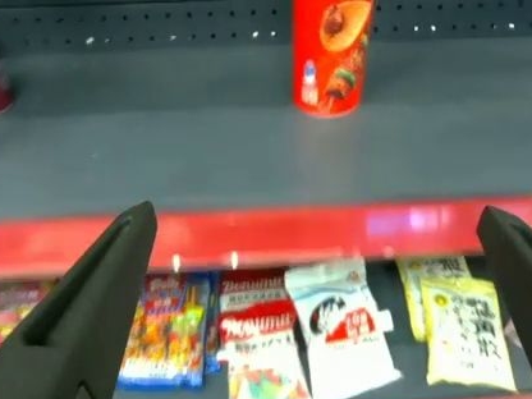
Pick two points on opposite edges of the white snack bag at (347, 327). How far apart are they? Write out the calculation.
Physical span ≈ 14.3 cm
Endpoints: (304, 338), (389, 317)
Span in the image = √((389 − 304)² + (338 − 317)²) = 88 px
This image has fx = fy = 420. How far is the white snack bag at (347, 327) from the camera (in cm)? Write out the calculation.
Depth = focal length × physical span ÷ span in the image = 420 × 14.3 ÷ 88 = 68.2 cm
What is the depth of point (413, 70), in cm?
45.7
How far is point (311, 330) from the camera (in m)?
0.65
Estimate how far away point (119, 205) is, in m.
0.31
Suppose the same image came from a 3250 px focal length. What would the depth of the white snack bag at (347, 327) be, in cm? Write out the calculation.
Depth = focal length × physical span ÷ span in the image = 3250 × 14.3 ÷ 88 = 528.1 cm
